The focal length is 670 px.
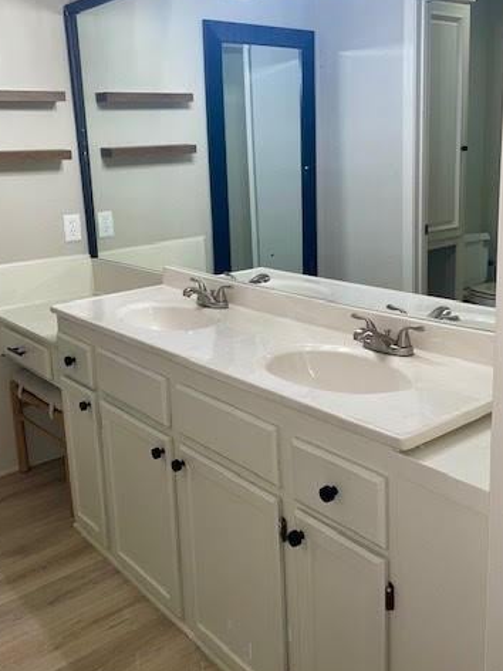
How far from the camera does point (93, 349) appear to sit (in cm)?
209

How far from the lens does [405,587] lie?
1254 mm

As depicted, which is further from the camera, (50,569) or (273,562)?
(50,569)

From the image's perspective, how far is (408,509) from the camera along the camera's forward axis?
121 centimetres

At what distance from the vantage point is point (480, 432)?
129 centimetres

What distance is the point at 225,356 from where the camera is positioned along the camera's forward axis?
1.67 m

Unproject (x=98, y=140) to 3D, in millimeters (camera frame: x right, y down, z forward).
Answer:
(-659, -843, 2813)

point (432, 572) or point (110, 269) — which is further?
point (110, 269)

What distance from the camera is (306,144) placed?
2.00 m

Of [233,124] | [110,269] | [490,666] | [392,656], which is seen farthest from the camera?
[110,269]

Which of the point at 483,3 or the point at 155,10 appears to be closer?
the point at 483,3

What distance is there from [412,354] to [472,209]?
376 millimetres

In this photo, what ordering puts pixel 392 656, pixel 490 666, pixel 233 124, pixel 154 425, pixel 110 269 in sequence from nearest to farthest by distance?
pixel 490 666 < pixel 392 656 < pixel 154 425 < pixel 233 124 < pixel 110 269

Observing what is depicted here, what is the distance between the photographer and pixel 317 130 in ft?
6.39

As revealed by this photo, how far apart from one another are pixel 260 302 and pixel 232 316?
11cm

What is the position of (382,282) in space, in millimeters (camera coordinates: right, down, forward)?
(364, -149, 1856)

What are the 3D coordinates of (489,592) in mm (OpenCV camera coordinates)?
(358, 385, 1040)

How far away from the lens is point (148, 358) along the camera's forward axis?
1830mm

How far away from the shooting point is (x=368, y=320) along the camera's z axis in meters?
1.75

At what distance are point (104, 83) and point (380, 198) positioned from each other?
1.48m

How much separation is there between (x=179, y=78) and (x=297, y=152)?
0.71 metres

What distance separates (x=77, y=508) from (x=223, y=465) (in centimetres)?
110

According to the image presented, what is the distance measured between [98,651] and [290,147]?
1603 mm
